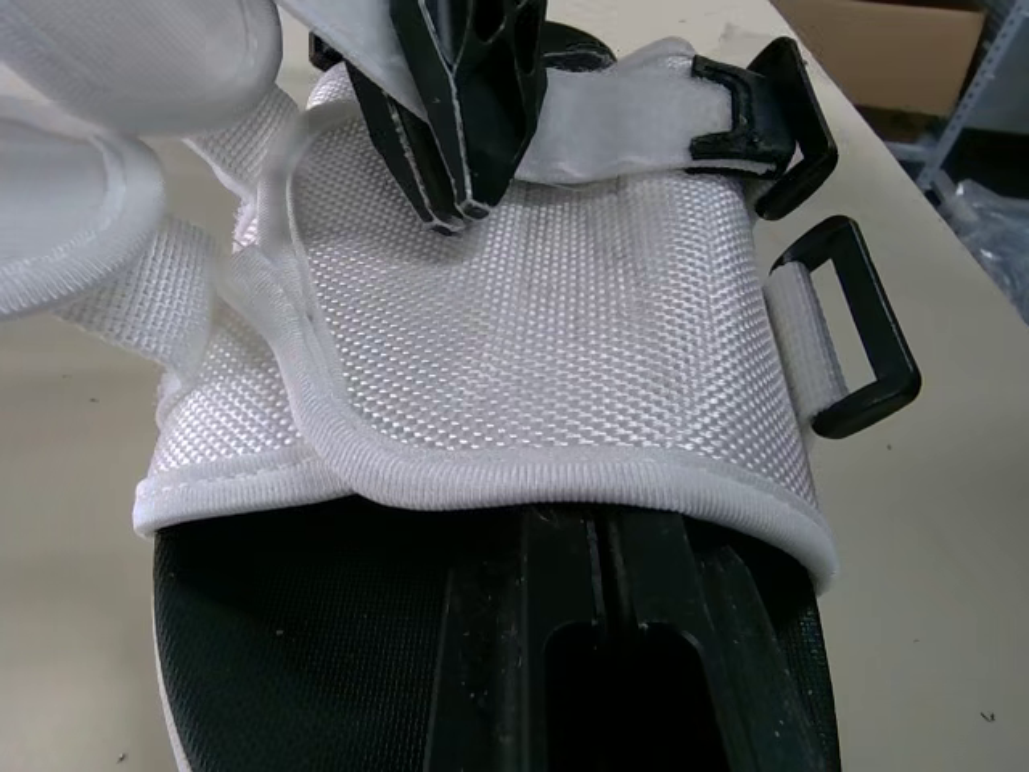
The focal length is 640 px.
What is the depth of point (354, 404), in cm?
8.4
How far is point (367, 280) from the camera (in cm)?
10.5
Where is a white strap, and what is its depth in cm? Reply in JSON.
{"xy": [815, 381], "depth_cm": 10.7}
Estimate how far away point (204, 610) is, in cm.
9.2
